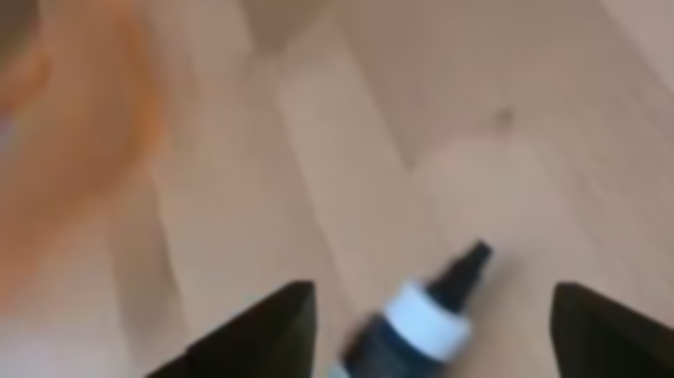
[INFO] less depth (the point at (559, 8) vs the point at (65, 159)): The point at (559, 8).
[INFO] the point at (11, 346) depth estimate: 39.2cm.
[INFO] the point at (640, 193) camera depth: 18.3cm.
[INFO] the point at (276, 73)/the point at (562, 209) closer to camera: The point at (562, 209).
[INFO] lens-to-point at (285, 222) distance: 27.3cm.
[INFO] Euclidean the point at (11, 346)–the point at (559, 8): 38.5cm.
